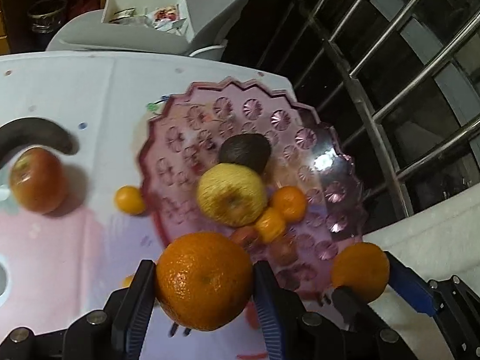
> To swap the places of the big orange at (204, 281) and the red apple, which way in the image must the big orange at (204, 281) move, left or right?
A) left
B) right
A
> In the horizontal range covered by the blackened banana and the big orange at (204, 281), is the big orange at (204, 281) at the left or right end?
A) right
B) left
A
> If you swept your gaze across the photo from one side edge to the other, which edge, right or left, should you start from to reach the red apple as early as possible?
A) left
B) right
A
> Is the sign of range_to(the blackened banana) minus range_to(the big orange at (204, 281)) negative or positive?
A) negative
B) positive
B
